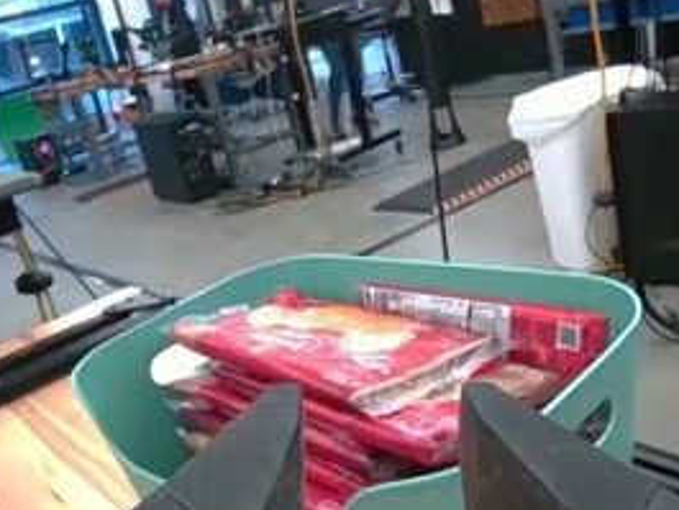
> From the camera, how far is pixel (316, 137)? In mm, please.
approximately 4812 mm
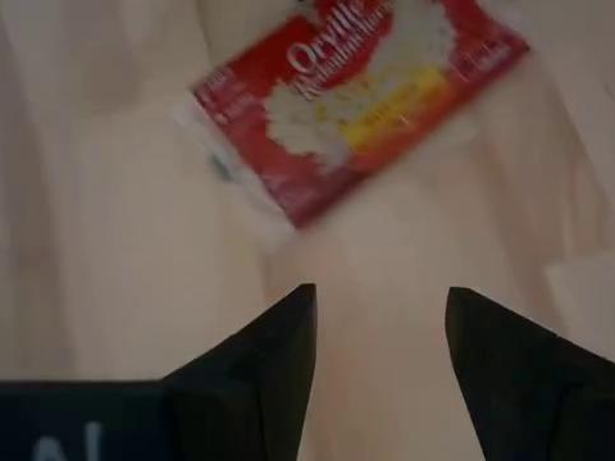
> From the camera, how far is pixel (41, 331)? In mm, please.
approximately 244 mm
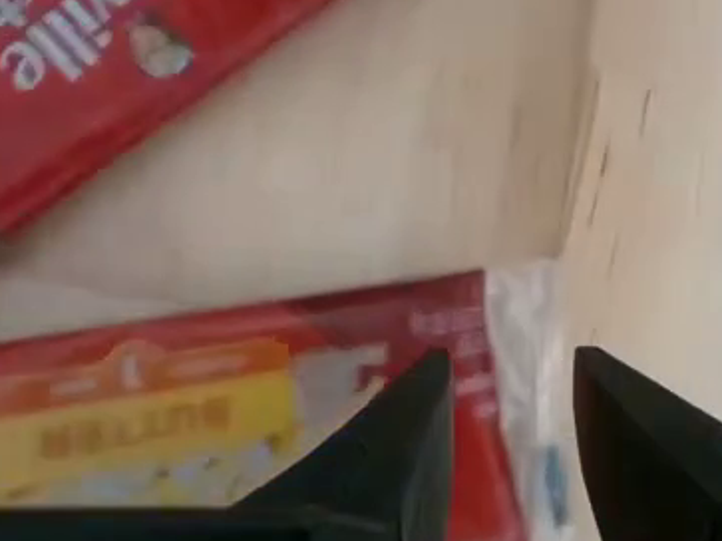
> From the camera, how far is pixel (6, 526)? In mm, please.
approximately 37 mm
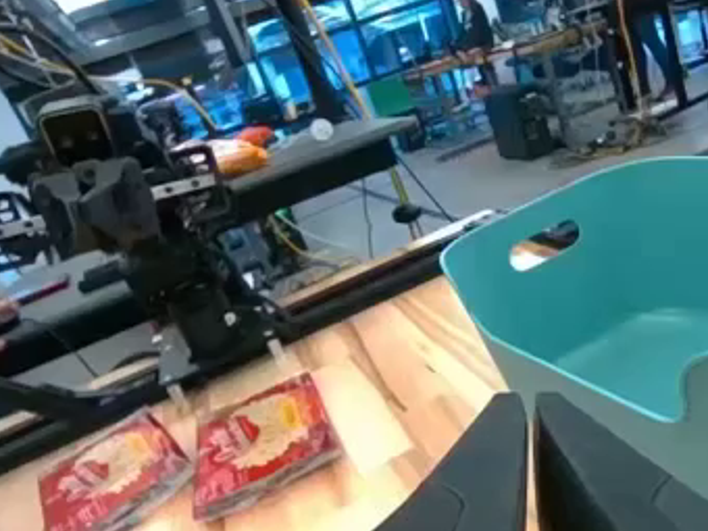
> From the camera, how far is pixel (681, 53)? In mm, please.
approximately 4677 mm
